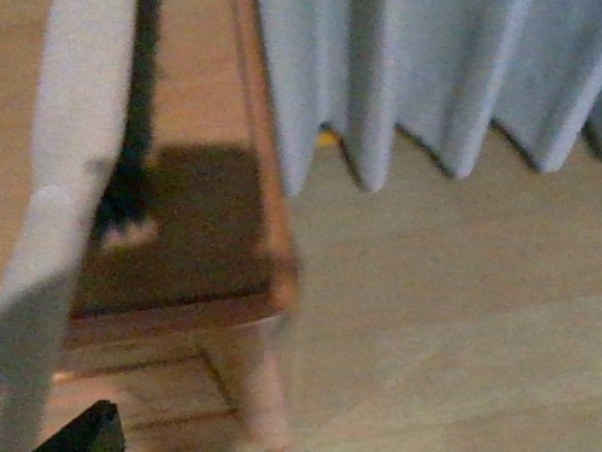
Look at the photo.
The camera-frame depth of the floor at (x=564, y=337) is 86.0cm.
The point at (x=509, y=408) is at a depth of 81.2cm.
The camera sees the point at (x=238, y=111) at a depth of 38.2cm.
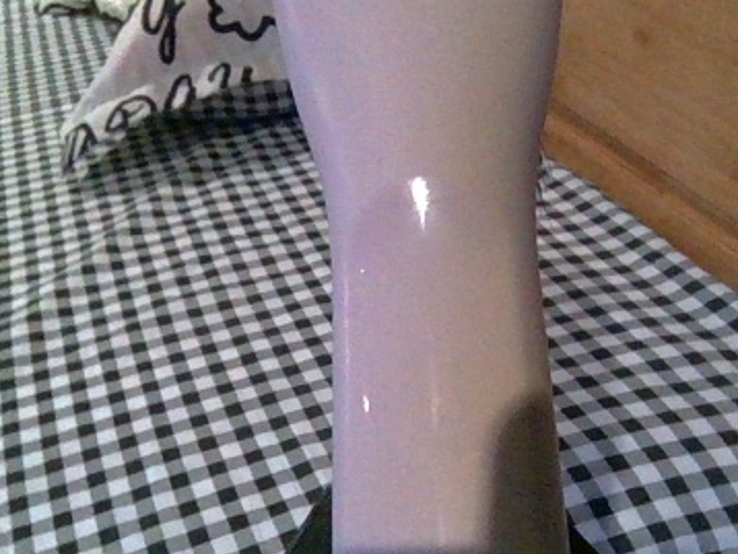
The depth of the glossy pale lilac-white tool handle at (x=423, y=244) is 8.6cm.
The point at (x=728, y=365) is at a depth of 47.1cm.
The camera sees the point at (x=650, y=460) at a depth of 41.5cm.
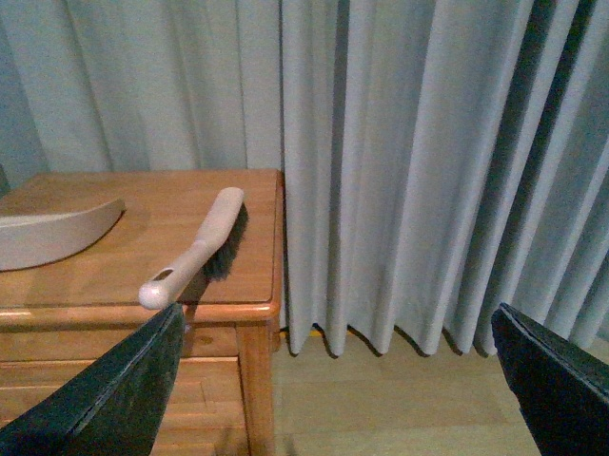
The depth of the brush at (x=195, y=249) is 38.8cm.
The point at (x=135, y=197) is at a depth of 66.9cm.
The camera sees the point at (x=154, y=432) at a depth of 8.6cm.
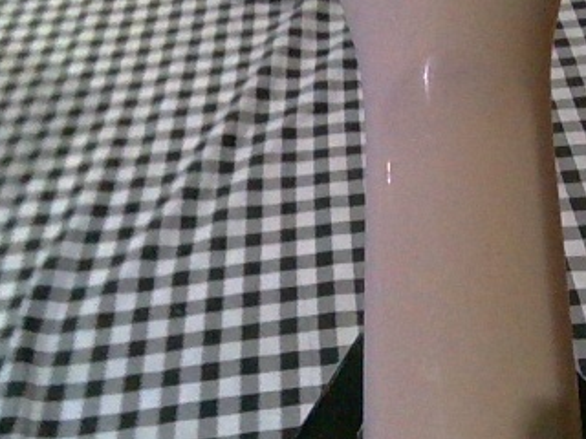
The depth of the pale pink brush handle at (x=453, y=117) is 8.2cm.
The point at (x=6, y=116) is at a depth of 56.1cm.
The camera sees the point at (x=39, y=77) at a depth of 58.4cm.
